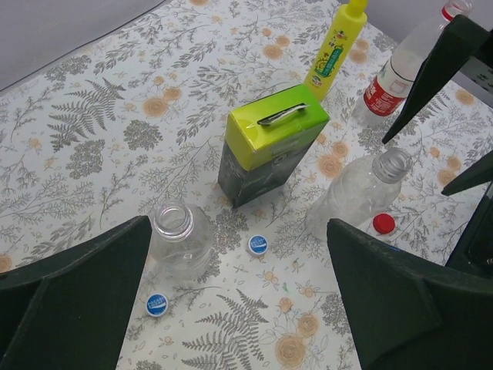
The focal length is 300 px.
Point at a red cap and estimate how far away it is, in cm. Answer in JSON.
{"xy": [384, 223], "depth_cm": 47.3}
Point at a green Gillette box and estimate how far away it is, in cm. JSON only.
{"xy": [273, 130], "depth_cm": 30.3}
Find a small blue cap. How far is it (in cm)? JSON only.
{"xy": [156, 306], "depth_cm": 38.1}
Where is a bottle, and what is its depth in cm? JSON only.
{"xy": [350, 19], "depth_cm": 41.5}
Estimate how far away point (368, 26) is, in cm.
67.0
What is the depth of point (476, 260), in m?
0.48
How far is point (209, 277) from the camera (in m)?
0.42
